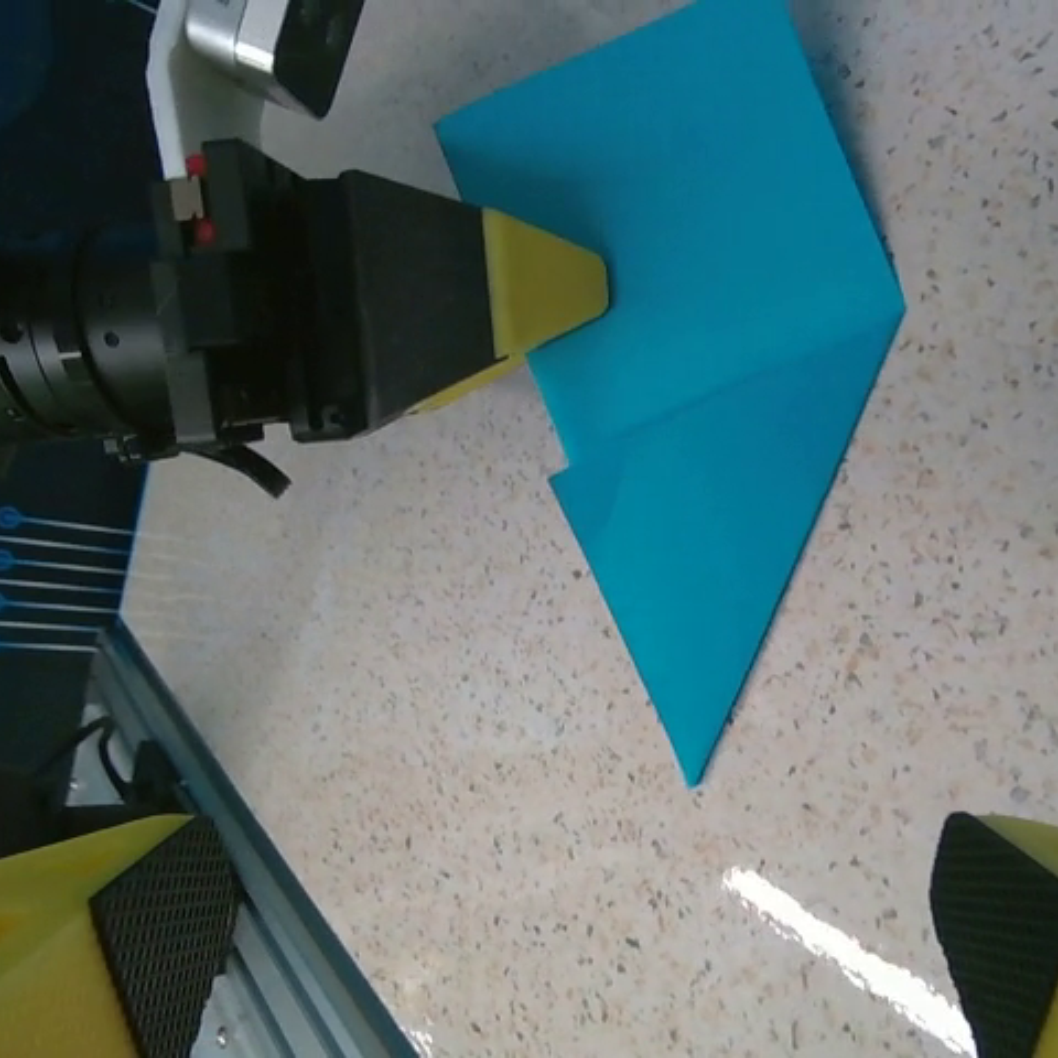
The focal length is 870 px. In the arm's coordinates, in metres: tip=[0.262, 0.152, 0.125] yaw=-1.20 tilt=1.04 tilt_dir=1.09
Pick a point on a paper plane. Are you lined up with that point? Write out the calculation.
Paper plane: pixel (717, 373)
Where the gripper would land if lowered vertically: (1030, 804)
Error right in the picture ≈ -0.059 m
Error up in the picture ≈ 0.109 m
Picture right, in the arm's axes = (cos(yaw), sin(yaw)) = (cos(-1.20), sin(-1.20)) = (0.362, -0.932)
Picture up, in the arm's axes = (-sin(yaw), cos(yaw)) = (0.932, 0.362)
Move = error right × picture right + error up × picture up = -0.059 × (0.362, -0.932) + 0.109 × (0.932, 0.362) = (0.080, 0.094) m
New position = tip + move = (0.262, 0.152) + (0.080, 0.094) = (0.342, 0.246) m
Length of the move = √(0.080² + 0.094²) = 0.123 m
Lined up (within 0.02 m)? 0.123 ≥ 0.02, so no
